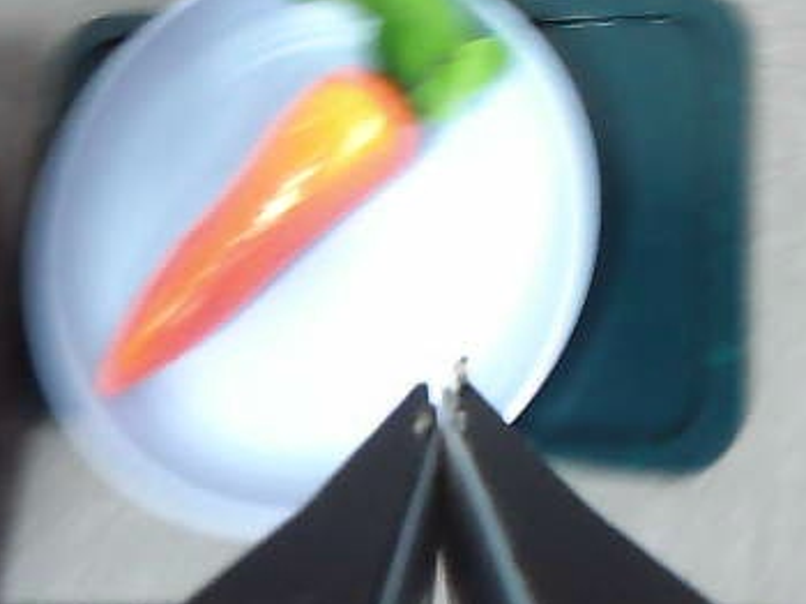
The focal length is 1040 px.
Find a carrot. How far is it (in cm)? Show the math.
Pixel: (344, 137)
Endpoints: (119, 332), (397, 90)
Size in the image = sqrt((397 - 119)^2 + (332 - 90)^2) = 369 px
True size: about 12.2 cm
Distance = focal length * true size / size in the image = 1040 * 12.2 / 369 = 34.4 cm
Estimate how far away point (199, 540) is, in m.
0.358
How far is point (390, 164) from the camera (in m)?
0.335
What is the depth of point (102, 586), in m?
0.364
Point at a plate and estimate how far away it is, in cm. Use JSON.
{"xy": [466, 257], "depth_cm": 34.1}
